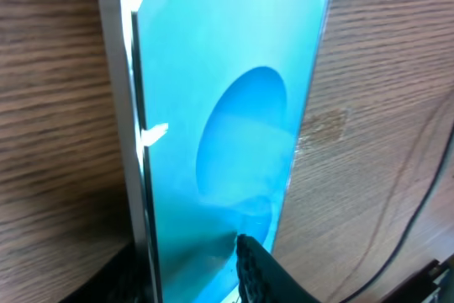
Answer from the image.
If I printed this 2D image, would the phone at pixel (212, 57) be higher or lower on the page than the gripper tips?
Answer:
higher
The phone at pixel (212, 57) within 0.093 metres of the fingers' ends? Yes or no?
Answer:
yes
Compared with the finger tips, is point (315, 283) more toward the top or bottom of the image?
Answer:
bottom
